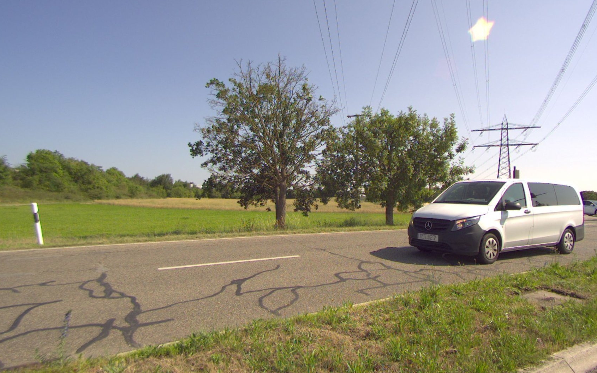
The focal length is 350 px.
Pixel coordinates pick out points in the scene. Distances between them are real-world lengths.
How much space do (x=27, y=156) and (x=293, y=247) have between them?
80494 millimetres

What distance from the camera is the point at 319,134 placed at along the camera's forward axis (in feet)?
55.0

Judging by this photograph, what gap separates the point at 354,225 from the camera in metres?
13.4

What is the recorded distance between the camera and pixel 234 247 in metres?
8.44

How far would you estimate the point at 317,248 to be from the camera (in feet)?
28.0

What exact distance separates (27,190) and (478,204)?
7014cm

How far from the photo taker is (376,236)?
10.8 metres

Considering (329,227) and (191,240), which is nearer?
(191,240)

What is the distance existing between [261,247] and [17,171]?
241 ft

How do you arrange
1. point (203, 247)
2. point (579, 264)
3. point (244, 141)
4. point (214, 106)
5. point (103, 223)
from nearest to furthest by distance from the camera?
point (579, 264) → point (203, 247) → point (214, 106) → point (244, 141) → point (103, 223)

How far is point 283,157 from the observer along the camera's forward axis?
47.3 ft

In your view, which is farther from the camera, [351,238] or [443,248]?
[351,238]

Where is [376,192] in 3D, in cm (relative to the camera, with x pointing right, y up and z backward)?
(357, -25, -1585)

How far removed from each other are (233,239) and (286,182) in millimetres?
5409

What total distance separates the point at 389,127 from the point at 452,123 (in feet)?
11.3

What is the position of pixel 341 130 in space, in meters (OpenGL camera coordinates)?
(2.04, 2.57, -16.52)

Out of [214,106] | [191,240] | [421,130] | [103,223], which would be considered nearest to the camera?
[191,240]

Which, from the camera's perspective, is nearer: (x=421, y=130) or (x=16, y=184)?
(x=421, y=130)

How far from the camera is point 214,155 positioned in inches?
632

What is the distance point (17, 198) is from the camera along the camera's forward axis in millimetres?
51115

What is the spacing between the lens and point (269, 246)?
865cm

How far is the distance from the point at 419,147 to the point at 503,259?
36.0ft

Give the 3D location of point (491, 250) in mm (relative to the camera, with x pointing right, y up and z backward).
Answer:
(4195, -1337, -7487)
